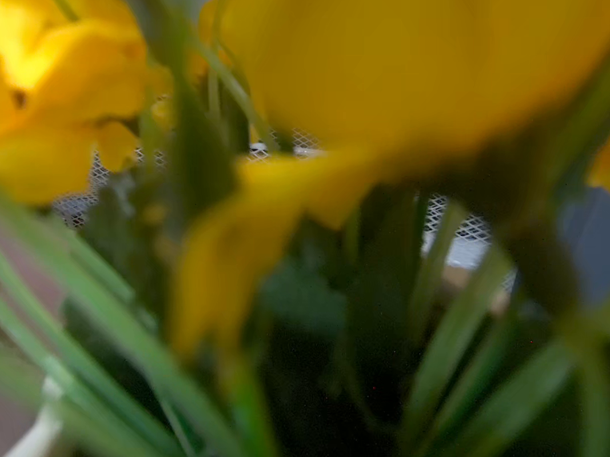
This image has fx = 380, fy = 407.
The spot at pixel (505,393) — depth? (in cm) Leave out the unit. 7.1
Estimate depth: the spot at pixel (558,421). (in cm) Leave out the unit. 7.0
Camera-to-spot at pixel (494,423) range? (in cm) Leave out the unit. 7.3
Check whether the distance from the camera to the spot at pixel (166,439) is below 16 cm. yep
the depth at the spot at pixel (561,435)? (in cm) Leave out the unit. 7.0
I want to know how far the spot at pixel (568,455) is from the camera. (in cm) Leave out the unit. 7.2
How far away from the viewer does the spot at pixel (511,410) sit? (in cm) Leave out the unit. 7.1
